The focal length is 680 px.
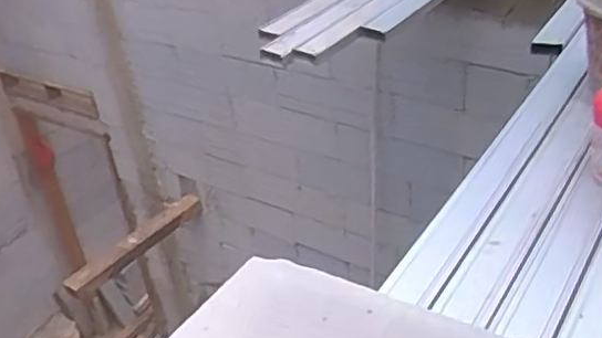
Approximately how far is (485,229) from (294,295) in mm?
421

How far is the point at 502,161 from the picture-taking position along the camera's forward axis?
1.170 m

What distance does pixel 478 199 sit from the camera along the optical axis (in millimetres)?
1123

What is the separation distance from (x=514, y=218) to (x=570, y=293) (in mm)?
184

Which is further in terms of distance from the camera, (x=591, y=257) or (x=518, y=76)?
(x=518, y=76)

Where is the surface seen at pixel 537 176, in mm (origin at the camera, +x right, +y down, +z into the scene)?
(403, 12, 1136)

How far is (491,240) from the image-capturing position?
3.341 feet

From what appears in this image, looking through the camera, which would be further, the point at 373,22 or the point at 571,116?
the point at 373,22

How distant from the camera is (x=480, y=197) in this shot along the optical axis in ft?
3.688

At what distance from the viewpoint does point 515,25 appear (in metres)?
2.110

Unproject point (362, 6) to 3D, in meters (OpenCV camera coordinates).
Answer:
(0.171, -0.455, 1.873)

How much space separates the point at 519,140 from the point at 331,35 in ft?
2.456

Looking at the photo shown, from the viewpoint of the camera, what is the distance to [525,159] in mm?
1178

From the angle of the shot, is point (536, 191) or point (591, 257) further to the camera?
point (536, 191)

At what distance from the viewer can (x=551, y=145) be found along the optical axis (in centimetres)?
119.6

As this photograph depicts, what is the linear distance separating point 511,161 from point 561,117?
164 millimetres

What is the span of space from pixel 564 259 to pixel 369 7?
1.077 meters

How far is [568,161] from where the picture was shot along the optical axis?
114.1cm

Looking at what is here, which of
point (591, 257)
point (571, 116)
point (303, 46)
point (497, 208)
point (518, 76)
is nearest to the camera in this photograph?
point (591, 257)

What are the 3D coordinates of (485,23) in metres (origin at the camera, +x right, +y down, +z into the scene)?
(0.583, -0.460, 2.111)

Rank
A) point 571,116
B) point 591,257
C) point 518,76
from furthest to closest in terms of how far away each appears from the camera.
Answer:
point 518,76 → point 571,116 → point 591,257

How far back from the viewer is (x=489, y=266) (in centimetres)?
100.0

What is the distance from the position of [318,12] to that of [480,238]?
3.279ft
